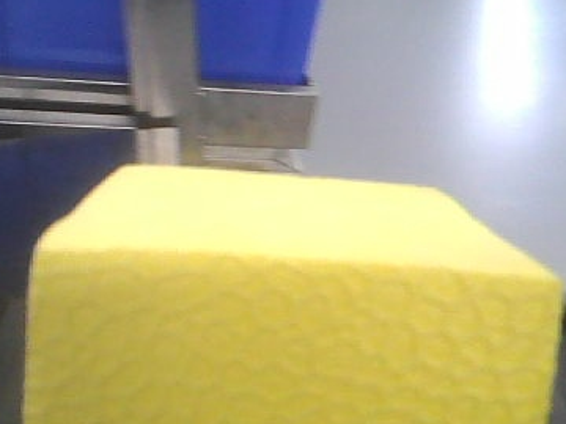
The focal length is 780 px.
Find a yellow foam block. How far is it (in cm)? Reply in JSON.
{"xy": [271, 355], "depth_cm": 7.9}
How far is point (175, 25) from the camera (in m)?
0.675
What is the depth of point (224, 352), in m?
0.079
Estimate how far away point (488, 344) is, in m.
0.081
